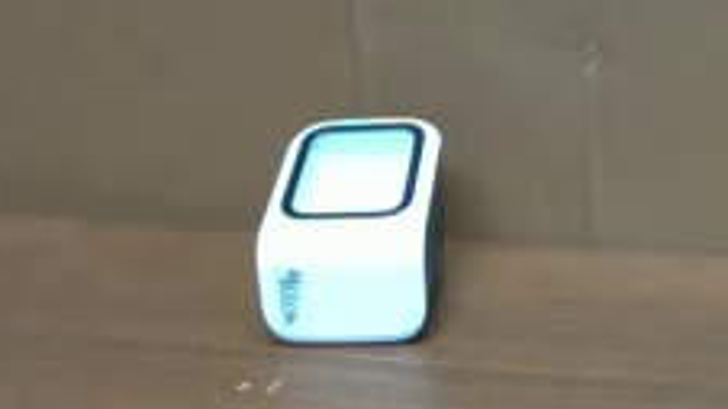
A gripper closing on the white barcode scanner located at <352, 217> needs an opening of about 10 cm.
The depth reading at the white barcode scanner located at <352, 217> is 55 cm.
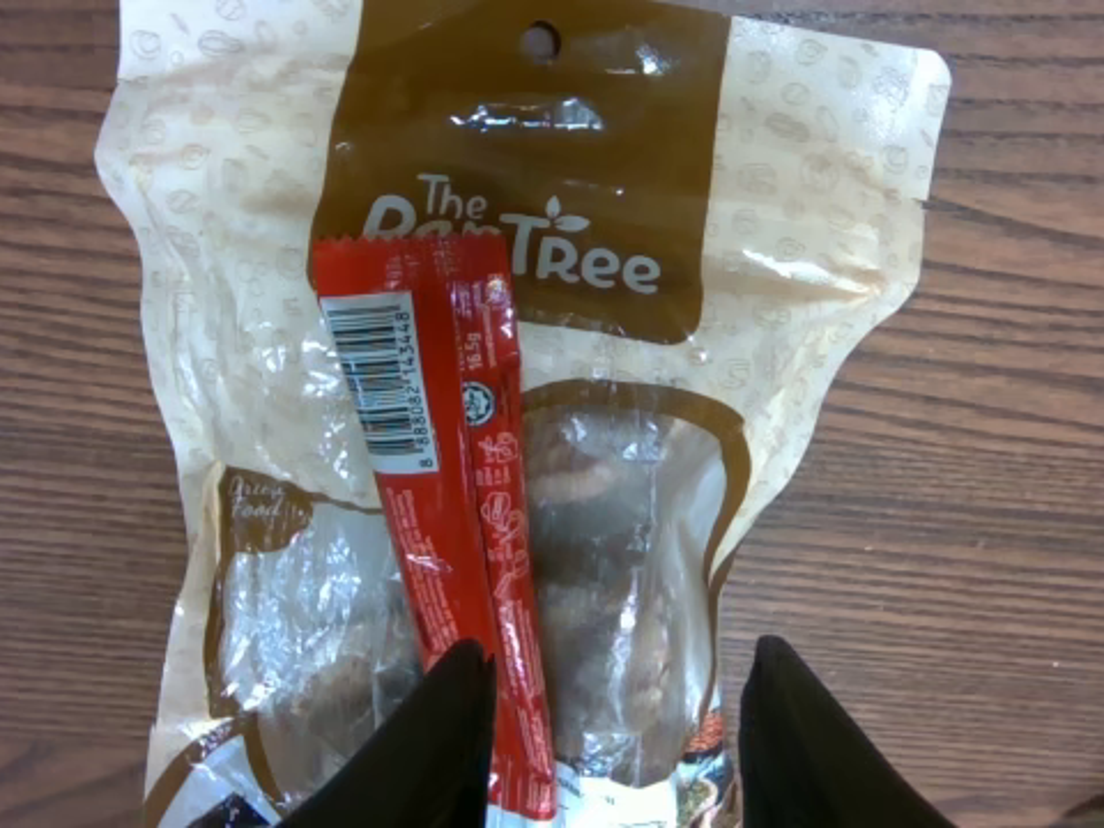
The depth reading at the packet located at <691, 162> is 14 cm.
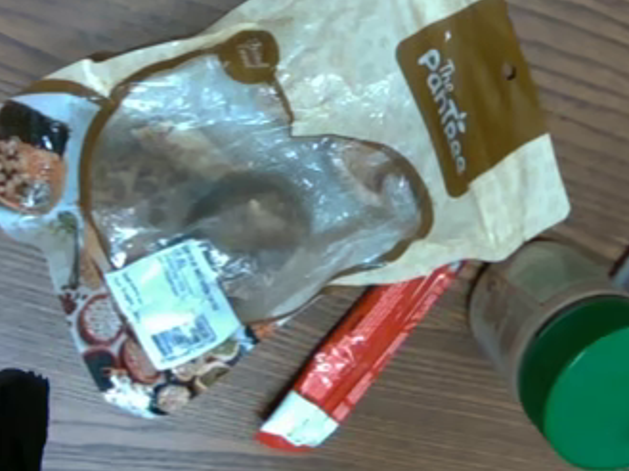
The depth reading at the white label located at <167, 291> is 25 cm.
